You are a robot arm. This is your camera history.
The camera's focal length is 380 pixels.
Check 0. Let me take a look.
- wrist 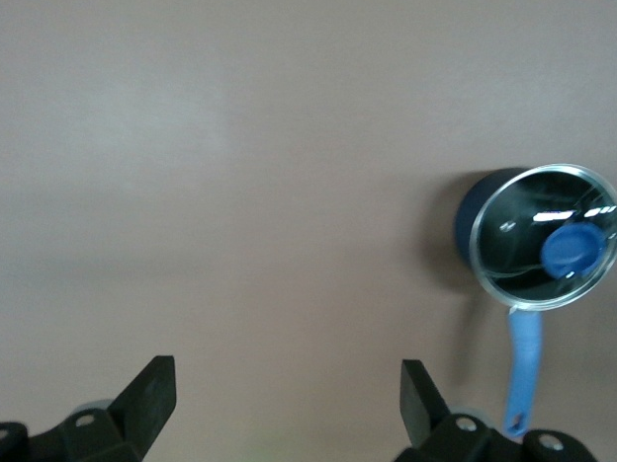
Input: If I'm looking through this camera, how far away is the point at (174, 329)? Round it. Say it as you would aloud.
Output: fifty-seven centimetres
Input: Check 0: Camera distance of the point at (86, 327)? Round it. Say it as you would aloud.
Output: fifty-seven centimetres
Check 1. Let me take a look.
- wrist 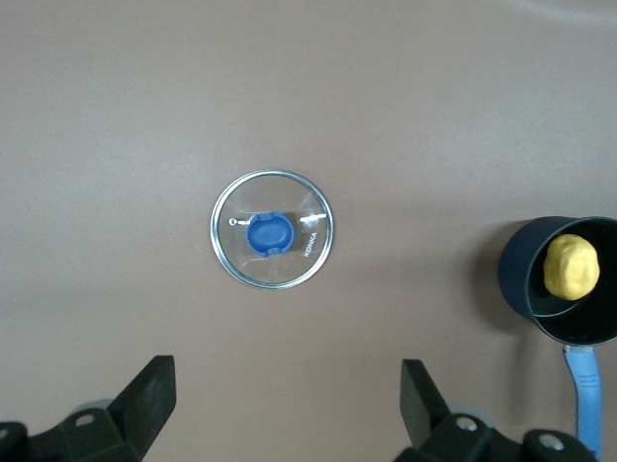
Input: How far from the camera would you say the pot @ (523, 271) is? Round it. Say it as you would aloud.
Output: fifty centimetres
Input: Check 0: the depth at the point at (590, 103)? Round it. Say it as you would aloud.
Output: forty-eight centimetres
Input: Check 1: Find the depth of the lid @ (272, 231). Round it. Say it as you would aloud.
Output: forty-nine centimetres
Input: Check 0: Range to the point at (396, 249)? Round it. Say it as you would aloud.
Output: fifty-three centimetres
